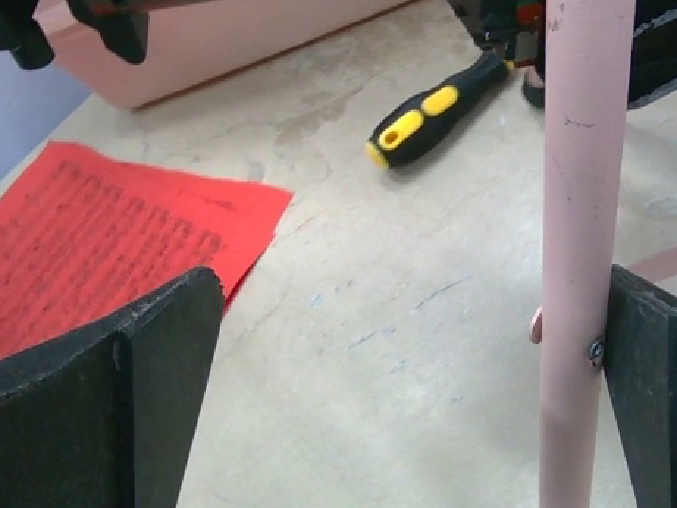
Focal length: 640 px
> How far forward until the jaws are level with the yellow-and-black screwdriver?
roughly 0.190 meters
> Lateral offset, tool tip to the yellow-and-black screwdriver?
0.009 meters right
